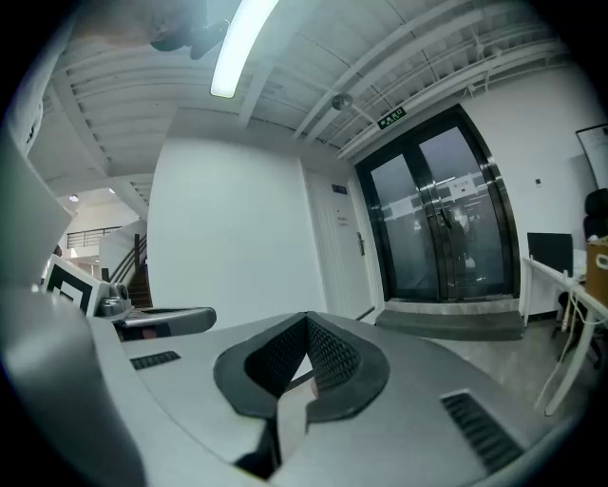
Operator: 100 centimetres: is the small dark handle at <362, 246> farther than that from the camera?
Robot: yep
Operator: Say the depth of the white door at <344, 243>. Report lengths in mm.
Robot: Roughly 1768 millimetres.
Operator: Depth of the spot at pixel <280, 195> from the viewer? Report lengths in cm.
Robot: 131.2 centimetres from the camera.
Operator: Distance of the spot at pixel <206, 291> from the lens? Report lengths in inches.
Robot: Approximately 32.7 inches.
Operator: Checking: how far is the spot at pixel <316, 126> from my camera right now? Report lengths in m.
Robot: It's roughly 1.474 metres from the lens.
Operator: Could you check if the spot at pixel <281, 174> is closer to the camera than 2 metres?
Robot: yep
